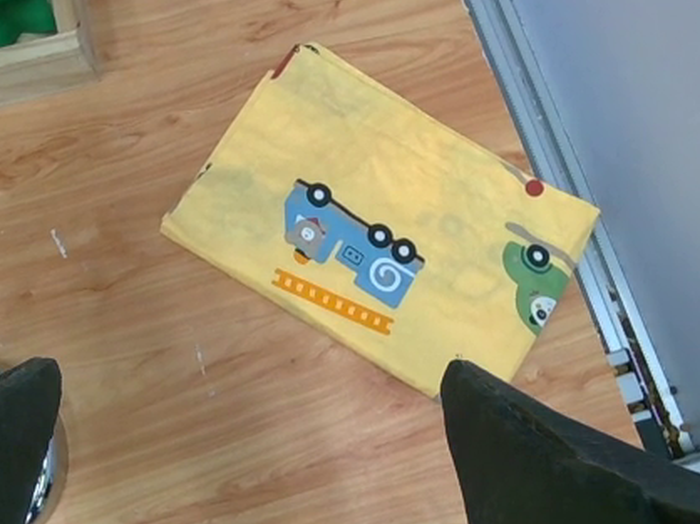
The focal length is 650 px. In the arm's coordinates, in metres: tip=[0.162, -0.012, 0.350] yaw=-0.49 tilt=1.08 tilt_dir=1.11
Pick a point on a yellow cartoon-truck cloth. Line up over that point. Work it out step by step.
Yellow cartoon-truck cloth: pixel (339, 201)
Spot straight below the gripper: (287, 416)
Error right in the picture ≈ 0.039 m
Error up in the picture ≈ 0.160 m
Picture right, in the arm's axes = (cos(yaw), sin(yaw)) = (cos(-0.49), sin(-0.49)) = (0.882, -0.471)
Picture up, in the arm's axes = (-sin(yaw), cos(yaw)) = (0.471, 0.882)
Move = error right * picture right + error up * picture up = 0.039 * (0.882, -0.471) + 0.160 * (0.471, 0.882) = (0.110, 0.123) m
New position = tip + move = (0.162, -0.012) + (0.110, 0.123) = (0.272, 0.111) m
Distance to move = sqrt(0.110^2 + 0.123^2) = 0.165 m
Lined up before the move (within 0.02 m)? 0.165 >= 0.02, so no
